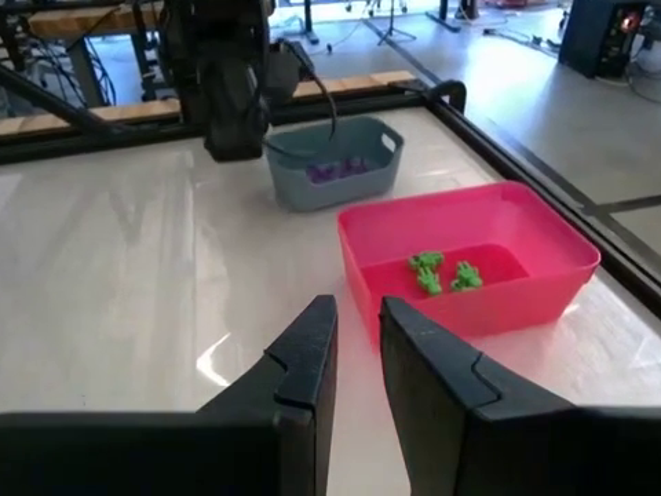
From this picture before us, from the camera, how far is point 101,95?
162.3 centimetres

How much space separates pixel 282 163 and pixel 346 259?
205 millimetres

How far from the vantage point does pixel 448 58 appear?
12.479 feet

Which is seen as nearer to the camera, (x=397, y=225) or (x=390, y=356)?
(x=390, y=356)

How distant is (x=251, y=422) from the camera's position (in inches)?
1.40

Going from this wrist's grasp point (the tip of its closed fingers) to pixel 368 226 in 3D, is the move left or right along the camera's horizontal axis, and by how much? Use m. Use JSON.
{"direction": "right", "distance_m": 0.025}

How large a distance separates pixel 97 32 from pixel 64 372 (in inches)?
63.34

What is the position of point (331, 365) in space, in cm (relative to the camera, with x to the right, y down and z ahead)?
(0.0, 2.1, 8.1)

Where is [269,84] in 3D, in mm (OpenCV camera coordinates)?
(-70, -187, 514)

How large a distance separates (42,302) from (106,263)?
0.07 metres

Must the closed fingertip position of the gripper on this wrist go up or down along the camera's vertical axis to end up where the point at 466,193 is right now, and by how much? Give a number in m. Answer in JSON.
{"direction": "up", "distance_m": 0.069}

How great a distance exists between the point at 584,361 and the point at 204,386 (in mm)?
291

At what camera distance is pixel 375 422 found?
0.31 m

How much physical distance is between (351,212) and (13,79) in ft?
1.67

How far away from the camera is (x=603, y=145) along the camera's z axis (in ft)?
8.35

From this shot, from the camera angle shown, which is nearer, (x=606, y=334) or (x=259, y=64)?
(x=606, y=334)

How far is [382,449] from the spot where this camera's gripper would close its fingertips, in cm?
22.2

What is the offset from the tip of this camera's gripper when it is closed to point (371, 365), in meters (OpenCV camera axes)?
(0.022, 0.073, 0.240)

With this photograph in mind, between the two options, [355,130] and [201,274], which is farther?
[355,130]

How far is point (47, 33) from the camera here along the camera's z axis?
1552mm

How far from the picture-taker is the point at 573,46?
3469 mm

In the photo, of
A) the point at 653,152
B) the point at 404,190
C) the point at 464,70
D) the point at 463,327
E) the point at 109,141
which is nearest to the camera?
the point at 463,327

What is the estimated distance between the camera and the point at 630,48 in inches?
129.26

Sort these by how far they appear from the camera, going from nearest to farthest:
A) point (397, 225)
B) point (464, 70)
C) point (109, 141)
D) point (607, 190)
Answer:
point (397, 225) < point (109, 141) < point (607, 190) < point (464, 70)

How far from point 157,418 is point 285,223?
46.6 centimetres

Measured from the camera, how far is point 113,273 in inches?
17.45

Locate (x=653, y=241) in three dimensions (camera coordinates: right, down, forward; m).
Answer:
(1.355, -0.026, 1.883)
